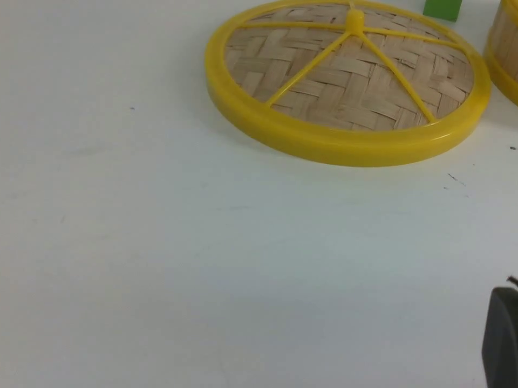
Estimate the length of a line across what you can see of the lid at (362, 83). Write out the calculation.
Actual size ≈ 20.3 cm
Opposite edges: (208, 83), (491, 83)
Apparent size = 491 - 208 = 283 px
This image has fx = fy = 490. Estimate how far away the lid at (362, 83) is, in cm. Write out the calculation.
Distance from the camera = focal length × actual size / apparent size = 490 × 20.3 / 283 = 35.1 cm
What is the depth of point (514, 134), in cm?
34.7
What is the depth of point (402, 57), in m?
0.34
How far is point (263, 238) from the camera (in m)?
0.26
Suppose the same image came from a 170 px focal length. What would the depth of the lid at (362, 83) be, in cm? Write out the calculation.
Distance from the camera = focal length × actual size / apparent size = 170 × 20.3 / 283 = 12.2 cm
